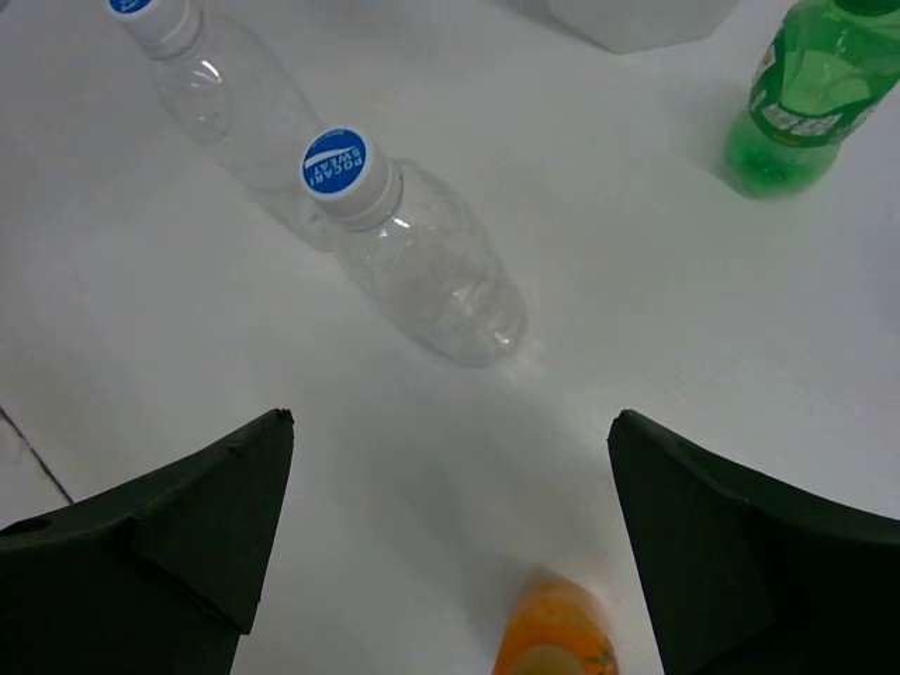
Looking from the camera, on which side of the blue-capped bottle at (x=415, y=260) would you find the orange bottle at (x=556, y=644), left or right?
right
The arm nudges the orange bottle at (x=556, y=644) directly toward the blue-capped bottle at (x=415, y=260). In which image direction does the orange bottle at (x=556, y=644) move, left or right?
left
